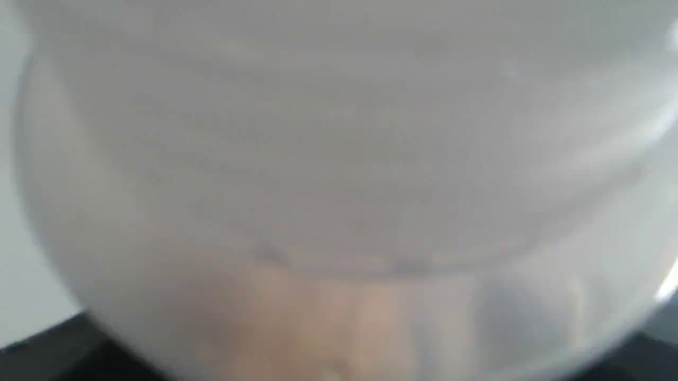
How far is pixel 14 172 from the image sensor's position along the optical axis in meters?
0.24

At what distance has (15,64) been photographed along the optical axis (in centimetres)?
23.5

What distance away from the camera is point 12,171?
0.24 m

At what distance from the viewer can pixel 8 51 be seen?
232 millimetres

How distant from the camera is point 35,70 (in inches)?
9.05

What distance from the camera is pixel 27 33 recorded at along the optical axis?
234mm

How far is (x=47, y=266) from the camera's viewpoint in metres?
0.26

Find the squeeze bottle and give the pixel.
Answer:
(339,158)
